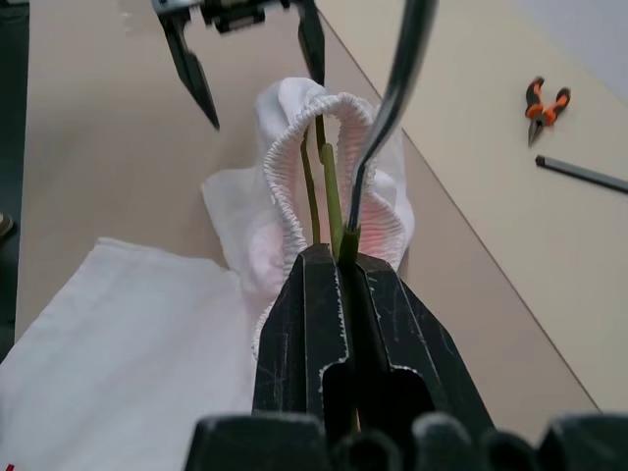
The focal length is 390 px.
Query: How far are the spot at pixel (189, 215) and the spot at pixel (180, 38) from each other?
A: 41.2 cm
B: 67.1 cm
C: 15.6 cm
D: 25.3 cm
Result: C
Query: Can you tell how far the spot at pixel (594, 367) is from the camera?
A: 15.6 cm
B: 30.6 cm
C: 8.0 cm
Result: B
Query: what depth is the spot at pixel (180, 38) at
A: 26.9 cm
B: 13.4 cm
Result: A
